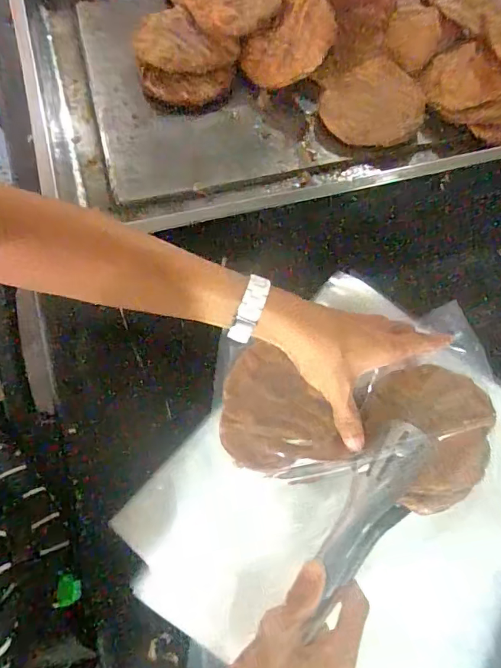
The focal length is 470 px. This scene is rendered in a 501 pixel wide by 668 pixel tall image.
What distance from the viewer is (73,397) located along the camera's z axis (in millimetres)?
416

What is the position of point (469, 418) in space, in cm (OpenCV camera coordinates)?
(16.6, 6.4, 35.4)

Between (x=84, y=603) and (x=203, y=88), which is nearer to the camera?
(x=84, y=603)

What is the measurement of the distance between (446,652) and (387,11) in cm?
62.2

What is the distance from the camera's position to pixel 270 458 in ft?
1.227

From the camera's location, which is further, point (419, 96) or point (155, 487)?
point (419, 96)

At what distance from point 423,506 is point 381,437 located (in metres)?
0.056

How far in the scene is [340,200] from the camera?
1.451 feet

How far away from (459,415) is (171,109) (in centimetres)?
42.1

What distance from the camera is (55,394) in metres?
0.411

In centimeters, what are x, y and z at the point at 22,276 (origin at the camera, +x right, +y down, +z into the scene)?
(-14.6, -3.7, 30.6)

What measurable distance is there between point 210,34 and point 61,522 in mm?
504

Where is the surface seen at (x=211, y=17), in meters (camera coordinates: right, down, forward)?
(-0.042, -0.345, 0.513)

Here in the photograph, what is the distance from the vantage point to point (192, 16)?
1.700 feet

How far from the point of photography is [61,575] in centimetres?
38.0

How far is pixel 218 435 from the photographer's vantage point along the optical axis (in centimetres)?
39.3

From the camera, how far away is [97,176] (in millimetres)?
480

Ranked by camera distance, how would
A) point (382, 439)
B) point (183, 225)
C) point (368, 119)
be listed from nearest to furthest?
1. point (382, 439)
2. point (183, 225)
3. point (368, 119)

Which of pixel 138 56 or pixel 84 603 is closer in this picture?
pixel 84 603

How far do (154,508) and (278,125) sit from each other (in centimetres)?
40.4

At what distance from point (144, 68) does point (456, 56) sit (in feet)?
1.121

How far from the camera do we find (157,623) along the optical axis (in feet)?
1.229

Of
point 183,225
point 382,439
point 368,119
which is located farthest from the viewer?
point 368,119
